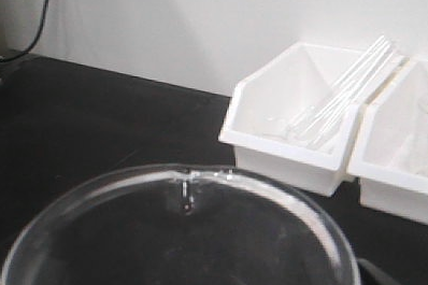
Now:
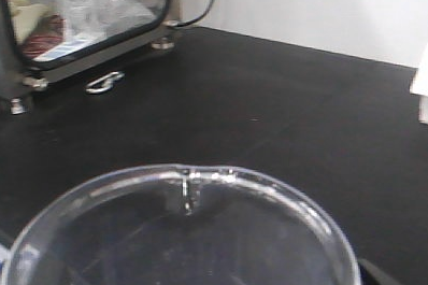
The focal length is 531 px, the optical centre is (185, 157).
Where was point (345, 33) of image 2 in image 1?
[183, 65]
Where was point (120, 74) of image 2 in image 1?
out of view
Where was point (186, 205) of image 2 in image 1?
moved
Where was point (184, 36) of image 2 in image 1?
[20, 68]
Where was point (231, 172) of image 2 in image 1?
moved
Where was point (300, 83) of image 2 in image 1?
[126, 125]
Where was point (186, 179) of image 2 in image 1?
moved
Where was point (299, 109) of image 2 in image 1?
[114, 159]
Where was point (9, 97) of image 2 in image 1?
out of view
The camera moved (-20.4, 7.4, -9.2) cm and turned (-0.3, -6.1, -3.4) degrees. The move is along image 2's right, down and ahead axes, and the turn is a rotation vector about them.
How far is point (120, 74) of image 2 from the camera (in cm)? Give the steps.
Match in image 1: out of view, so can't triangulate
Depth ≈ 101.1 cm
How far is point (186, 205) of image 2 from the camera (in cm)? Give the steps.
Match in image 1: it moved, so can't triangulate
Depth ≈ 11.8 cm
